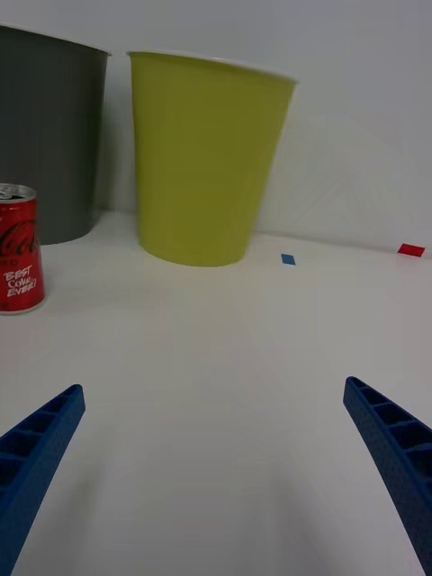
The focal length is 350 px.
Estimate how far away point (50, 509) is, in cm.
17.7
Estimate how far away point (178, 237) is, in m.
0.441
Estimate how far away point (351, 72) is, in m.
0.495
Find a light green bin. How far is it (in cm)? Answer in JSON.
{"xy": [208, 162], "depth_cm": 39.3}
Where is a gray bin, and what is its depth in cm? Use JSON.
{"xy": [45, 135], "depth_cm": 38.5}
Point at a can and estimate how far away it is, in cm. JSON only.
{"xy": [18, 250], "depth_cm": 28.5}
